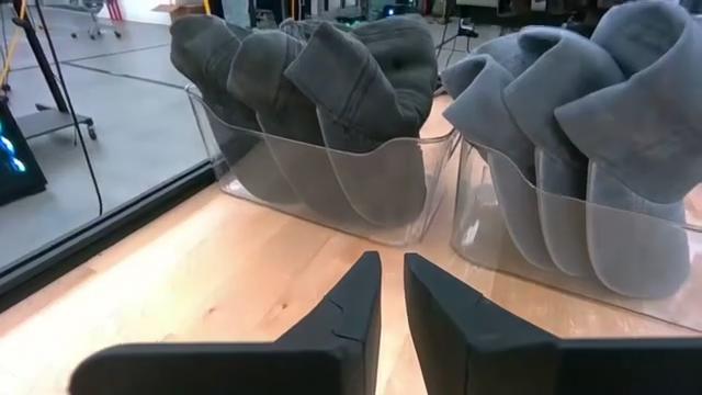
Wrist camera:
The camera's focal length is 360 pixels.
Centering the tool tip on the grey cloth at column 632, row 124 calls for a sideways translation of 14.4 cm to the right.
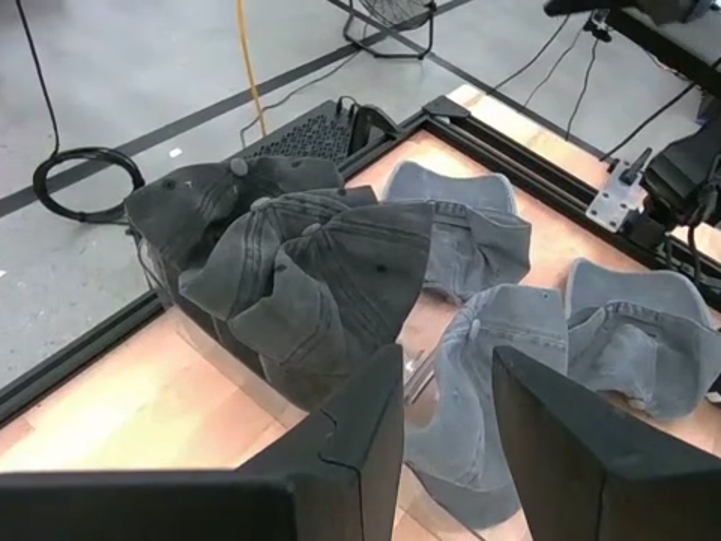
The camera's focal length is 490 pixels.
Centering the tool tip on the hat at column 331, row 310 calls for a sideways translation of 6.0 cm to the left.
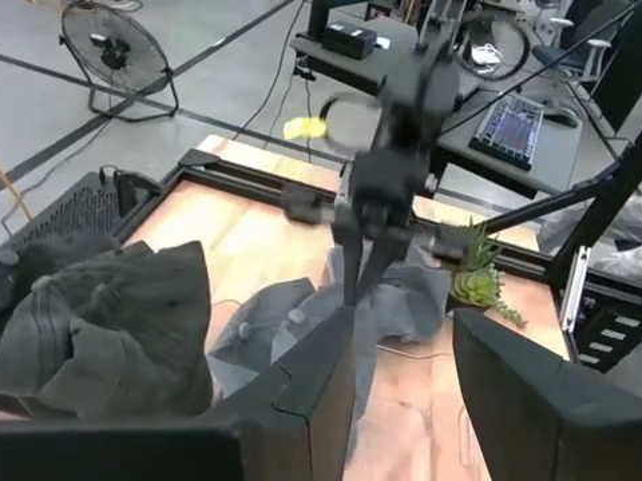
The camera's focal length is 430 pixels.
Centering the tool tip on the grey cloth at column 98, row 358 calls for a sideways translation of 21.9 cm to the left.
